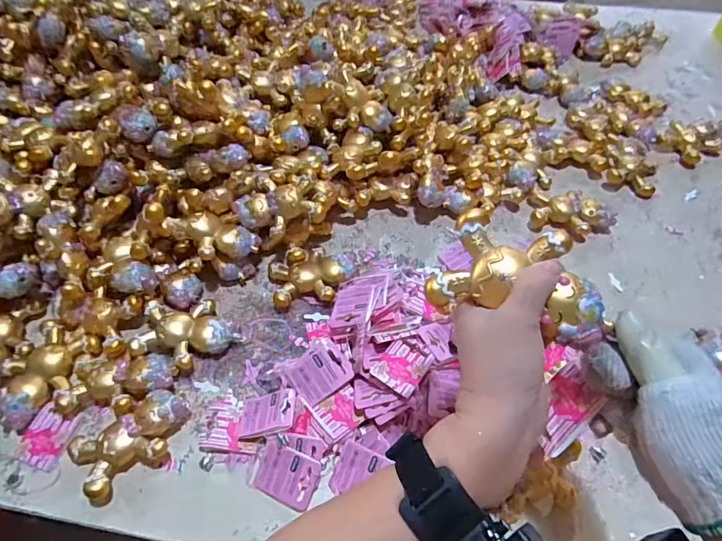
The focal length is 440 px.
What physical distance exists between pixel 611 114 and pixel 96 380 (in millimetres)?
846

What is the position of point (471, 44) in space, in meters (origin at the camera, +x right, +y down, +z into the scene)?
(0.202, -0.412, 0.800)

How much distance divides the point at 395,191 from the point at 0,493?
0.55 meters

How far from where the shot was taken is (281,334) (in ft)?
1.72

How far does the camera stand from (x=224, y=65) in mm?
664

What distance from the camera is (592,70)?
872 millimetres

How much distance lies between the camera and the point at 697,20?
3.018ft

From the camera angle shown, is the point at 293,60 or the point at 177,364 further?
the point at 293,60

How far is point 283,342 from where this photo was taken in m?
0.52

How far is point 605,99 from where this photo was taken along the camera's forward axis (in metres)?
0.77

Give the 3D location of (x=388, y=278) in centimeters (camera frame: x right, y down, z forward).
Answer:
(3.4, 1.0, 52.9)

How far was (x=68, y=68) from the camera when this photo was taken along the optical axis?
0.68m

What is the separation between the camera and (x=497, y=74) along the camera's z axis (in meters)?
0.80

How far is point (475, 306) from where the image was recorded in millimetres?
298

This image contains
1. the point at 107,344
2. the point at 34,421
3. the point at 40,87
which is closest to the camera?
the point at 34,421

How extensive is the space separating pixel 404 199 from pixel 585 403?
0.38 meters

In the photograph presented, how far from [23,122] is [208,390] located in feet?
1.50

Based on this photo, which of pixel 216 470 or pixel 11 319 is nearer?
pixel 216 470

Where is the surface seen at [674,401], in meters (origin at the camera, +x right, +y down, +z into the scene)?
(0.172, 0.072, 0.242)

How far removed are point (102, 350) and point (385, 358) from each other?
1.082ft

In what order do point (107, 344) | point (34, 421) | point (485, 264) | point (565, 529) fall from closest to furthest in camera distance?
point (485, 264) → point (565, 529) → point (34, 421) → point (107, 344)

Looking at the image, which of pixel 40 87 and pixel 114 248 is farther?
pixel 40 87

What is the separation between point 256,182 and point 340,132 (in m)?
0.17
